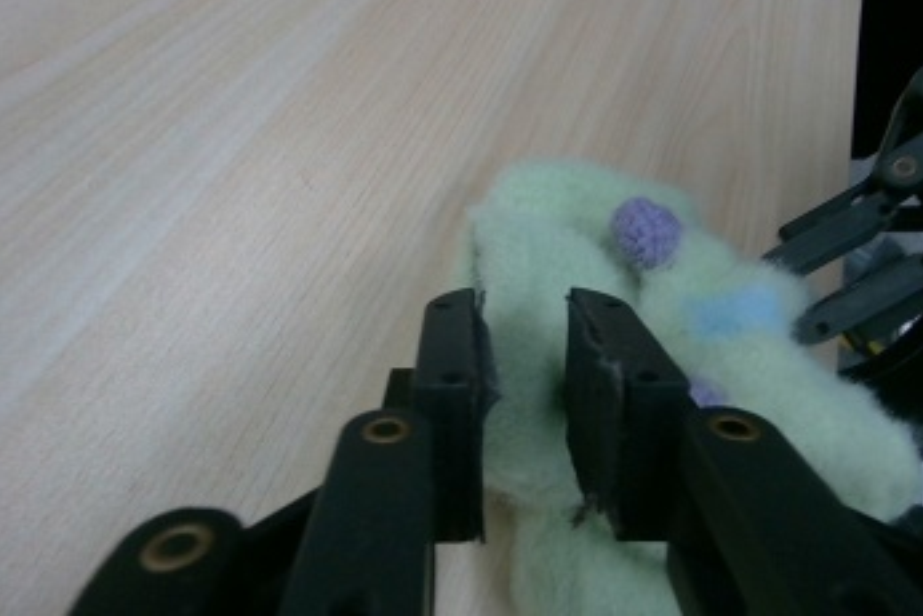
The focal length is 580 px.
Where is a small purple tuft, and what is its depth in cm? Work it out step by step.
Location: (644, 222)
Edges: (615, 218), (673, 250)
Apparent span = sqrt((673 - 615)^2 + (250 - 218)^2) = 66 px
Actual span ≈ 1.4 cm
Distance = focal length * actual span / apparent span = 580 * 1.4 / 66 = 12.3 cm
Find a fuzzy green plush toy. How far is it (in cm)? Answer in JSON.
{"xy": [577, 225], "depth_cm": 12.9}
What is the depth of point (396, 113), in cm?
17.2
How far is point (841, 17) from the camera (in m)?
0.300
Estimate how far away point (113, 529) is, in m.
0.106
